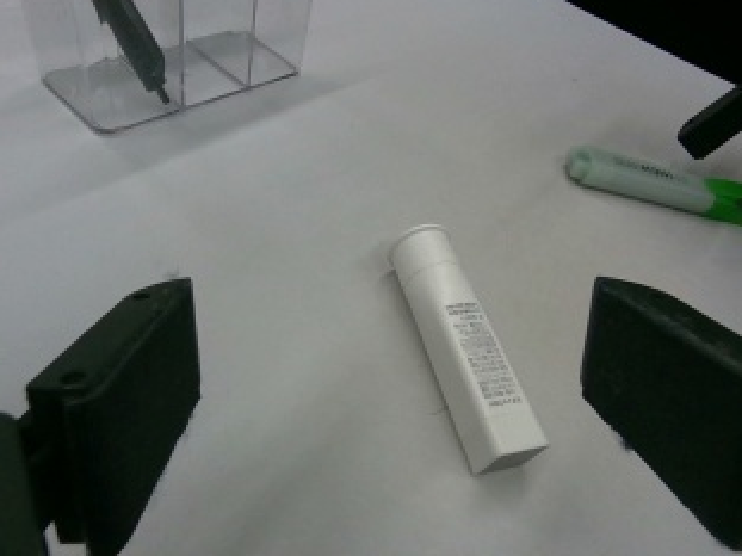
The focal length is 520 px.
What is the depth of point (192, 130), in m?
0.251
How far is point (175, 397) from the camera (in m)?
0.087
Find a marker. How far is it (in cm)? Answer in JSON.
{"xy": [604, 170], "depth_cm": 28.2}
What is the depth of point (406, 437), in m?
0.168
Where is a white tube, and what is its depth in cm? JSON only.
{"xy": [504, 440], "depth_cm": 15.2}
